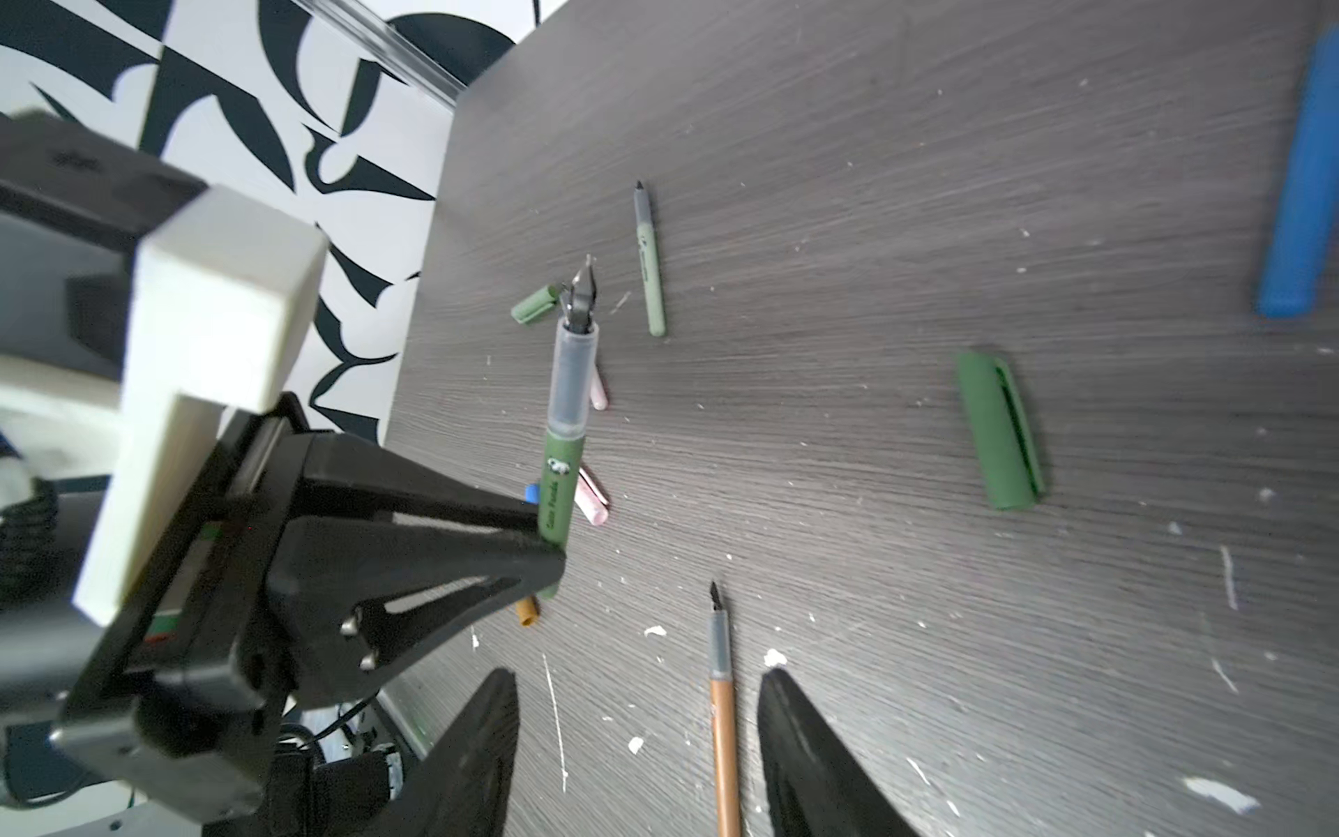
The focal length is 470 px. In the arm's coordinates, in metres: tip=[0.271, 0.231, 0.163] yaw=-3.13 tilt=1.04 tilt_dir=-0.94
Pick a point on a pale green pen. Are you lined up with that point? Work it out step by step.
Pale green pen: at (648, 251)
Going straight down, the gripper lands at: (885, 635)
Gap right in the image ≈ -0.112 m
Gap up in the image ≈ 0.227 m
Image right, in the arm's axes = (cos(yaw), sin(yaw)) = (cos(-3.13), sin(-3.13)) = (-1.000, -0.012)
Image up, in the arm's axes = (-sin(yaw), cos(yaw)) = (0.012, -1.000)
Move = gap right · image right + gap up · image up = -0.112 · (-1.000, -0.012) + 0.227 · (0.012, -1.000) = (0.115, -0.226) m
Goal = tip + move = (0.271, 0.231) + (0.115, -0.226) = (0.386, 0.005) m
Length of the move = √(0.115² + (-0.226)²) = 0.254 m
Lined up (within 0.02 m)? 0.254 ≥ 0.02, so no
